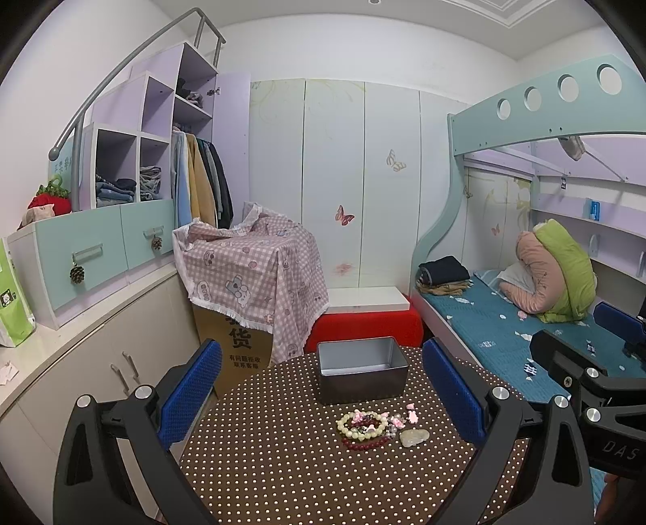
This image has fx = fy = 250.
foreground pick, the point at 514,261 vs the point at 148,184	the point at 148,184
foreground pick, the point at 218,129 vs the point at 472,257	the point at 218,129
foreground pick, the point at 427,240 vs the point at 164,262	the point at 164,262
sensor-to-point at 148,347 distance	0.68 m
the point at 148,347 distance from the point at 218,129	1.36 m
